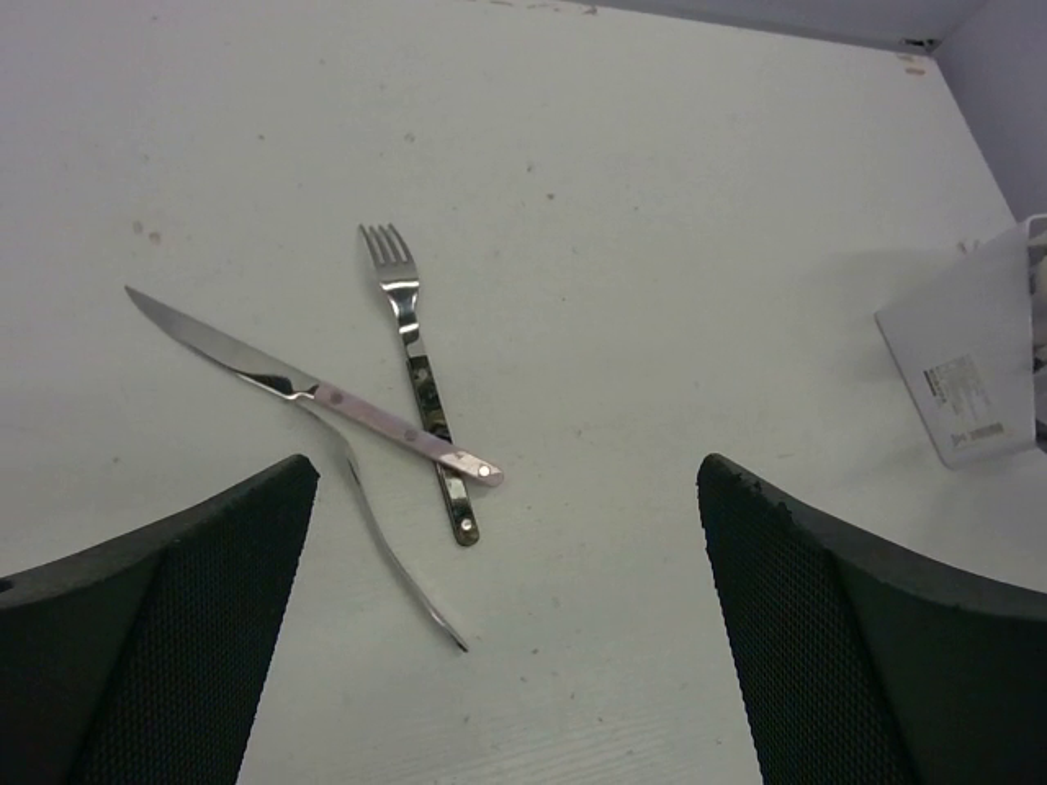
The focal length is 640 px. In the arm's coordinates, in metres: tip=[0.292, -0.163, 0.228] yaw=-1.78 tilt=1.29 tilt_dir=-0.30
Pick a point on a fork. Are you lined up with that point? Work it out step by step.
Fork: pixel (390, 254)
Where the gripper would land, going straight down: (388, 607)
Gap right in the picture ≈ -0.021 m
Gap up in the picture ≈ 0.205 m
Picture right, in the arm's axes = (cos(yaw), sin(yaw)) = (cos(-1.78), sin(-1.78)) = (-0.208, -0.978)
Picture up, in the arm's axes = (-sin(yaw), cos(yaw)) = (0.978, -0.208)
Move = gap right × picture right + gap up × picture up = -0.021 × (-0.208, -0.978) + 0.205 × (0.978, -0.208) = (0.205, -0.022) m
Goal = tip + move = (0.292, -0.163) + (0.205, -0.022) = (0.497, -0.185) m
Length of the move = √(0.205² + (-0.022)²) = 0.206 m
Lined up (within 0.02 m)? 0.206 ≥ 0.02, so no
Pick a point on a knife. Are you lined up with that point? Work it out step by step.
Knife: pixel (256, 367)
Where the gripper would land, going straight down: (388, 607)
Gap right in the picture ≈ -0.086 m
Gap up in the picture ≈ 0.125 m
Picture right, in the arm's axes = (cos(yaw), sin(yaw)) = (cos(-1.78), sin(-1.78)) = (-0.208, -0.978)
Picture up, in the arm's axes = (-sin(yaw), cos(yaw)) = (0.978, -0.208)
Move = gap right × picture right + gap up × picture up = -0.086 × (-0.208, -0.978) + 0.125 × (0.978, -0.208) = (0.140, 0.058) m
Goal = tip + move = (0.292, -0.163) + (0.140, 0.058) = (0.432, -0.105) m
Length of the move = √(0.140² + 0.058²) = 0.152 m
Lined up (within 0.02 m)? 0.152 ≥ 0.02, so no
